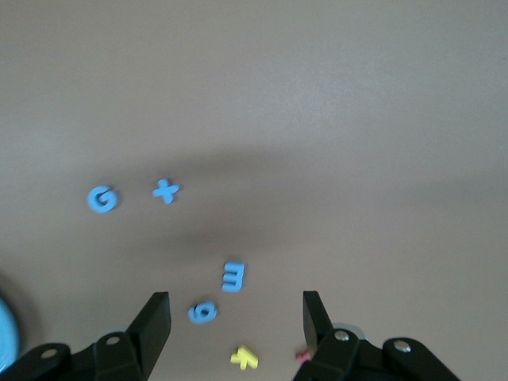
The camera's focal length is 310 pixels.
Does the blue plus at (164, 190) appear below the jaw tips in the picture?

nope

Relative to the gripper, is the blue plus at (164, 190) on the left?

yep

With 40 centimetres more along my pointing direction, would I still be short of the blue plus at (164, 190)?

nope

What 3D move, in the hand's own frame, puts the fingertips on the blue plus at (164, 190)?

left 9.6 centimetres / up 3.7 centimetres / forward 21.0 centimetres

